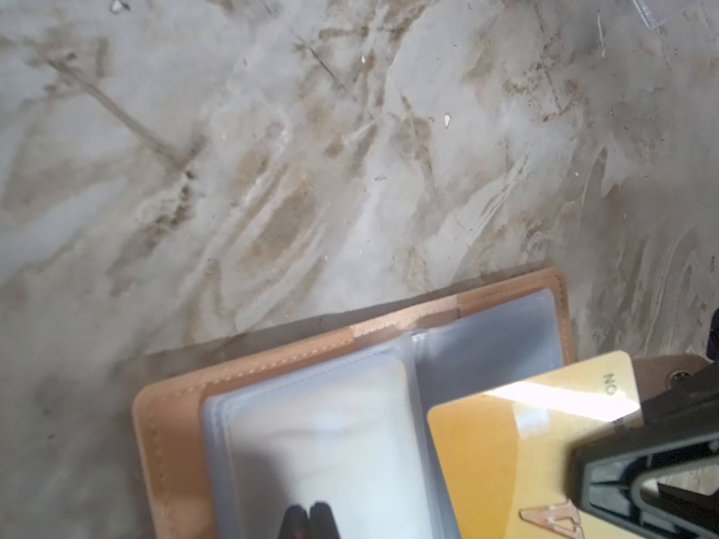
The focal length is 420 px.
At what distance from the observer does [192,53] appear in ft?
0.33

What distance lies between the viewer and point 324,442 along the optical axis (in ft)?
0.36

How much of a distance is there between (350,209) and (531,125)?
0.09 meters

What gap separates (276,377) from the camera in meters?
0.10

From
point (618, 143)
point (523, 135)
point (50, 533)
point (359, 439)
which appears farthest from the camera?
point (618, 143)

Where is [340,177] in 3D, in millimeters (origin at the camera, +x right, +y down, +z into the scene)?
(-6, -24, 123)

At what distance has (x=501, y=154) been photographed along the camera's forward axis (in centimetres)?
16.5

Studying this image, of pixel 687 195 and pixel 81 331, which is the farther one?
pixel 687 195

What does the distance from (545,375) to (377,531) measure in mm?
63

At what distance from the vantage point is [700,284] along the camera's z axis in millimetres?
259

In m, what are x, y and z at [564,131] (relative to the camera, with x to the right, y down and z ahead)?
(0.083, -0.052, 0.189)

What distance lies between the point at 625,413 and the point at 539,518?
0.04 m

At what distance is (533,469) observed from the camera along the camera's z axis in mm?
126

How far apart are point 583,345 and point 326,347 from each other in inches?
5.12

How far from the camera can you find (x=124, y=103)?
0.295ft

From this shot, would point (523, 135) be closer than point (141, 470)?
No

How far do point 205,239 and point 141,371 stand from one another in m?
0.03

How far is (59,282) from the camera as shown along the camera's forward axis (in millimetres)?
81

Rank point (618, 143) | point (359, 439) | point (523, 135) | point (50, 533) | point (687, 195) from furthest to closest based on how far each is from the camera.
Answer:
point (687, 195), point (618, 143), point (523, 135), point (359, 439), point (50, 533)

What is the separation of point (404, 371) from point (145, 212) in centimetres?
8.1

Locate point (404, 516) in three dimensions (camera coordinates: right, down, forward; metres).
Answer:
(0.013, 0.069, 0.125)

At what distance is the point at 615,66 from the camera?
8.43 inches

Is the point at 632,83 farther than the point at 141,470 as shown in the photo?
Yes
